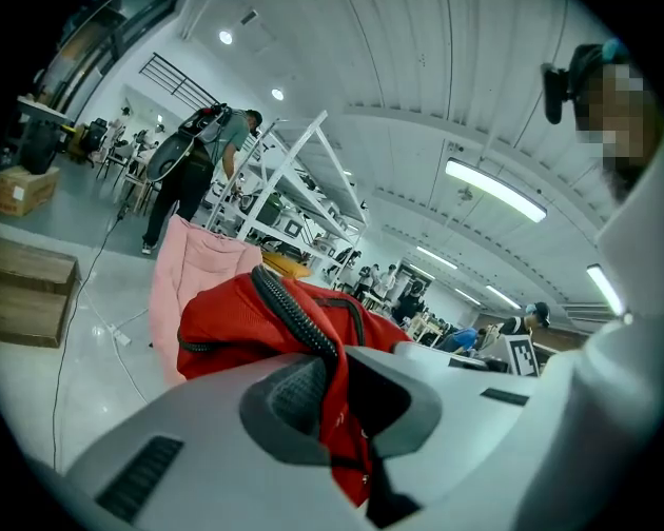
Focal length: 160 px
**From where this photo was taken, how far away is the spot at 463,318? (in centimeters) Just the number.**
389.3

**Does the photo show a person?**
Yep.

